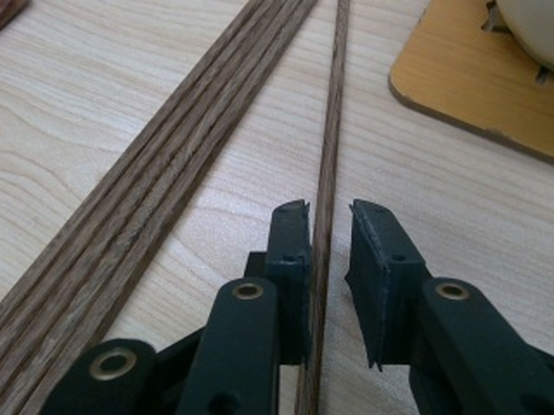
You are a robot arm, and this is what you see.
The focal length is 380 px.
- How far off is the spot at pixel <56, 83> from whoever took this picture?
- Close to 163 millimeters.
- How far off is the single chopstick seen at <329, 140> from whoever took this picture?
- Close to 139 millimeters.
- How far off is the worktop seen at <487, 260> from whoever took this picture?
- Close to 117 millimeters.
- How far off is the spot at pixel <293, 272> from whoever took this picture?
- Close to 74 millimeters.
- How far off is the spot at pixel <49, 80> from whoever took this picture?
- Close to 164 millimeters.
